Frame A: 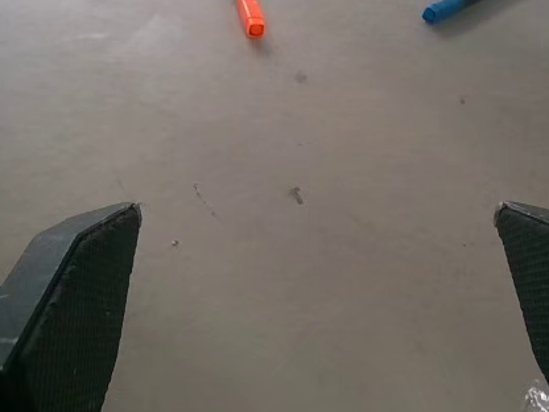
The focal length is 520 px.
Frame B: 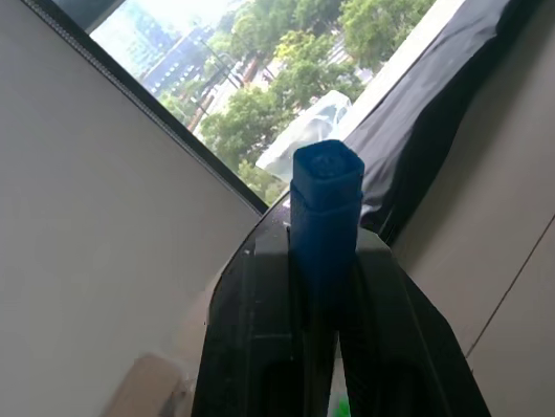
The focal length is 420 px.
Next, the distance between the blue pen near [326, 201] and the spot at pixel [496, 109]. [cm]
Approximately 36.1 cm
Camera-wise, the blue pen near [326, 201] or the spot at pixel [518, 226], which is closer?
The blue pen near [326, 201]
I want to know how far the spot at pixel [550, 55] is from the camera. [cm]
Approximately 36.0 cm
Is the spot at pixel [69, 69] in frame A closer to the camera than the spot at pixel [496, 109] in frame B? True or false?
True
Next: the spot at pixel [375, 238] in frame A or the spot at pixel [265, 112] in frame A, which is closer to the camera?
The spot at pixel [375, 238] in frame A
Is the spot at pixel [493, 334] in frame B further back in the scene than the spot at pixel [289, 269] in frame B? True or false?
True
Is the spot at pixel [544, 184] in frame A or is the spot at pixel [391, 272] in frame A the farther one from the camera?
The spot at pixel [544, 184] in frame A
